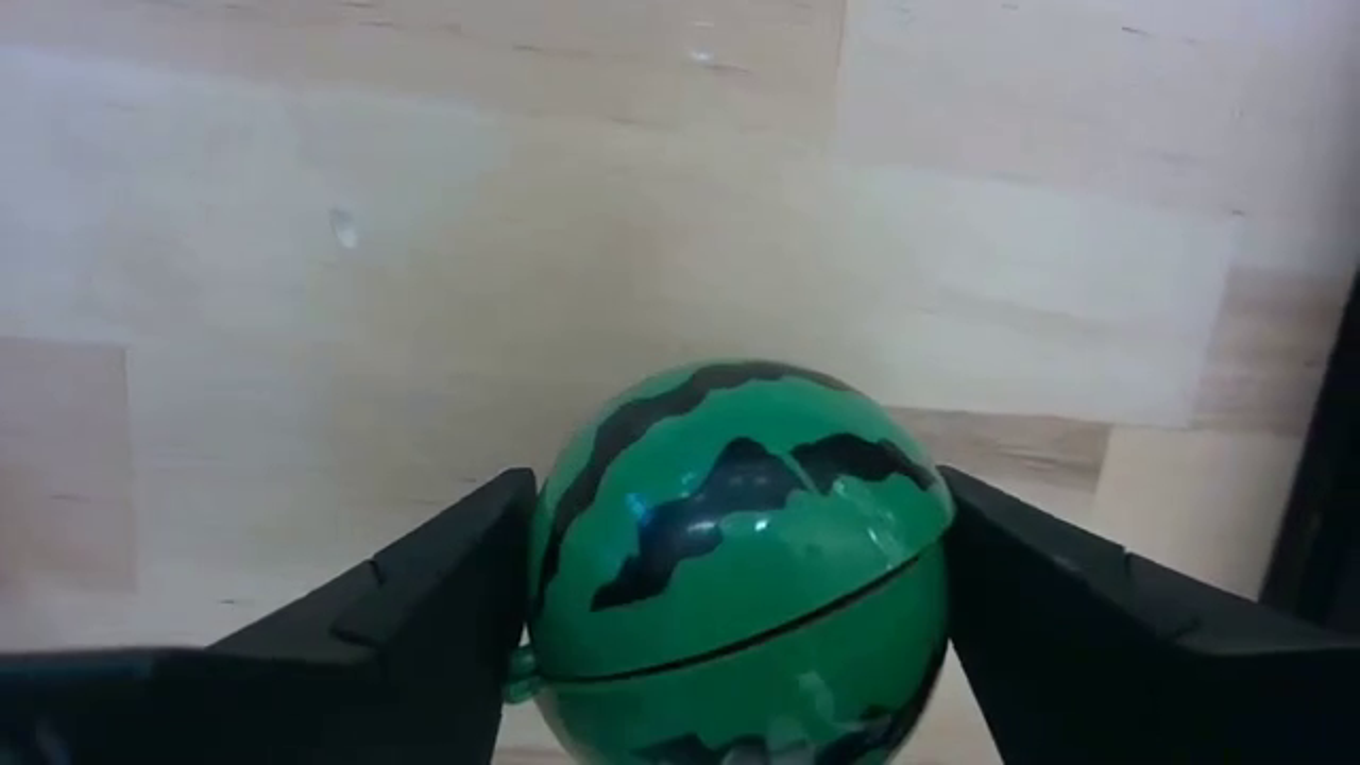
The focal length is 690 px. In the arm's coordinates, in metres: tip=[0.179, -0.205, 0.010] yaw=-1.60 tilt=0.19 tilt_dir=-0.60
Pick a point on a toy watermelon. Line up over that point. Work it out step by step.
Toy watermelon: at (742, 557)
Going straight down, the gripper lands at: (744, 496)
Gap right in the image: about -0.007 m
Gap up in the image: about 0.006 m (measured parallel to the ground, though from here the point appears below the landing spot)
Image right, in the arm's axes = (cos(yaw), sin(yaw)) = (cos(-1.60), sin(-1.60)) = (-0.029, -1.000)
Image up, in the arm's axes = (-sin(yaw), cos(yaw)) = (1.000, -0.029)
Move = gap right * image right + gap up * image up = -0.007 * (-0.029, -1.000) + 0.006 * (1.000, -0.029) = (0.006, 0.007) m
Goal = tip + move = (0.179, -0.205) + (0.006, 0.007) = (0.185, -0.198) m
Length of the move = sqrt(0.006^2 + 0.007^2) = 0.009 m
Lined up to begin with (within 0.02 m)? 0.009 < 0.02, so yes
